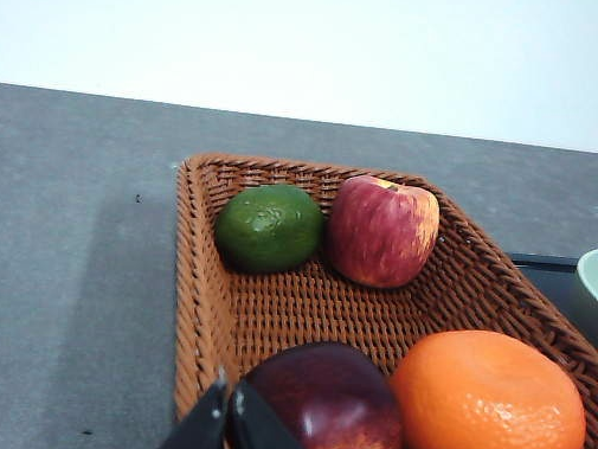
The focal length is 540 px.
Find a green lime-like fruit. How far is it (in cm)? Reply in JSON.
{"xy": [270, 225], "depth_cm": 33.5}
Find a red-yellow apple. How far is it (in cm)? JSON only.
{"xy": [383, 222], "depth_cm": 33.2}
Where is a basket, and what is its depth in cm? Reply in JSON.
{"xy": [238, 318], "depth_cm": 32.3}
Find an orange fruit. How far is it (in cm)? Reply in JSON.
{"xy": [492, 411], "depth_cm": 20.8}
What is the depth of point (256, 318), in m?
0.33
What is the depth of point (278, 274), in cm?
37.0
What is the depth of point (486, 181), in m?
0.63
